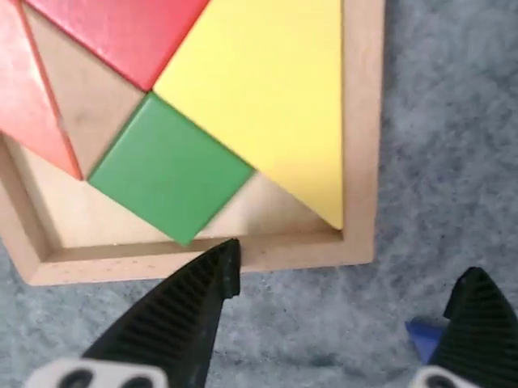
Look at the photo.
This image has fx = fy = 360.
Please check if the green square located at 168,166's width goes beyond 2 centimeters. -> yes
